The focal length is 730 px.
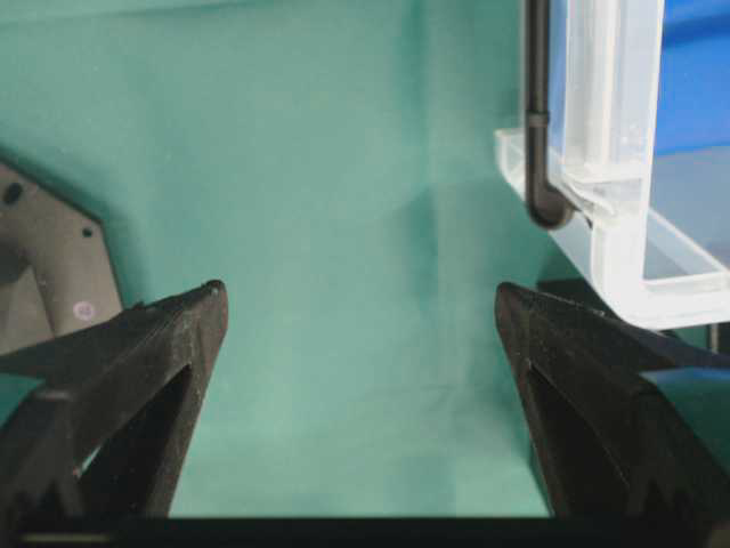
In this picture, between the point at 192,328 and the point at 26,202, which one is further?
the point at 26,202

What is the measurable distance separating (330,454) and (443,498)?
88 mm

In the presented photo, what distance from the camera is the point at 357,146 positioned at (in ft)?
1.296

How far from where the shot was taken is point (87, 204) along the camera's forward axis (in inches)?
15.51

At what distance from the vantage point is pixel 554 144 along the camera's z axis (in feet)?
0.987

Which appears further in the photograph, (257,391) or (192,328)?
(257,391)

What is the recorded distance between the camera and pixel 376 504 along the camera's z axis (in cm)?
49.6

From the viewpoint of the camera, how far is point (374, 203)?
1.341 ft

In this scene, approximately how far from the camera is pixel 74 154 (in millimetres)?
383

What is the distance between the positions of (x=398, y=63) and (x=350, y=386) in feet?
0.650

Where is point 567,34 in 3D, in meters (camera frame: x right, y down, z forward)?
(0.071, -0.077, 0.239)

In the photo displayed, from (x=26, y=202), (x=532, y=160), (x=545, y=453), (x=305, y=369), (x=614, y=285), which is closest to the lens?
(x=545, y=453)

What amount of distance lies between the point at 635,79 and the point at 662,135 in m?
0.189

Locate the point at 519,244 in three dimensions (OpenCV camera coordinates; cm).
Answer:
(9.8, -1.4, 42.7)

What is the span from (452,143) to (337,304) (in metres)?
0.115

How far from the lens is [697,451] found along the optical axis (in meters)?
0.089

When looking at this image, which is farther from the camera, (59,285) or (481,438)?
(481,438)

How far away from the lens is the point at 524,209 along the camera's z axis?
41.8 cm

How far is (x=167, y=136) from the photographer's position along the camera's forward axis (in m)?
0.384

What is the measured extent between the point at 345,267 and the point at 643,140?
0.704 ft

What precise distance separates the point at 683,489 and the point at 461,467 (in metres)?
0.415

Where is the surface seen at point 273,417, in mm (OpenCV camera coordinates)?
(-51, 94, 460)

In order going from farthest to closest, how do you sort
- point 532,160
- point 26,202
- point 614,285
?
1. point 26,202
2. point 532,160
3. point 614,285
